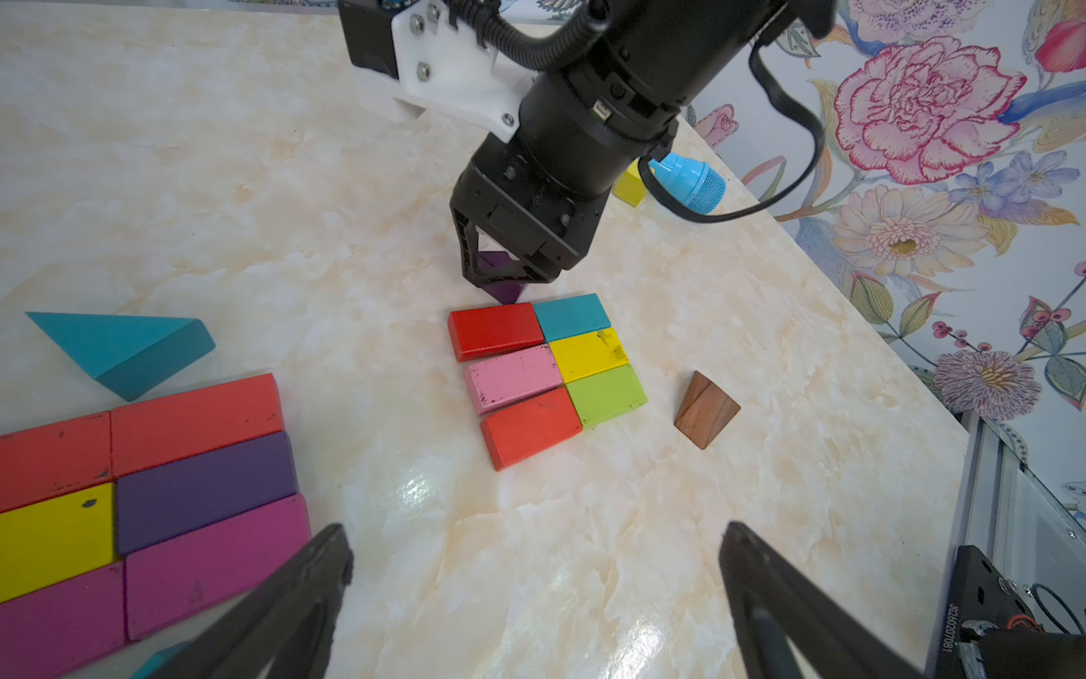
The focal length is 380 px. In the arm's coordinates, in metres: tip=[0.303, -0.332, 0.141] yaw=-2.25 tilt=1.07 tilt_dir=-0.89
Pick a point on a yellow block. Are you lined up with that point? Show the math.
Yellow block: pixel (586, 355)
Going straight down, the gripper lands at: (446, 567)
Offset right in the picture ≈ 0.081 m
Offset up in the picture ≈ 0.124 m
Picture right, in the arm's axes = (cos(yaw), sin(yaw)) = (cos(-2.25), sin(-2.25)) = (-0.628, -0.778)
Picture up, in the arm's axes = (-sin(yaw), cos(yaw)) = (0.778, -0.628)
Move = offset right · picture right + offset up · picture up = 0.081 · (-0.628, -0.778) + 0.124 · (0.778, -0.628) = (0.046, -0.141) m
New position = tip + move = (0.303, -0.332) + (0.046, -0.141) = (0.349, -0.473) m
Length of the move = √(0.046² + (-0.141)²) = 0.148 m
Lined up (within 0.02 m)? 0.148 ≥ 0.02, so no
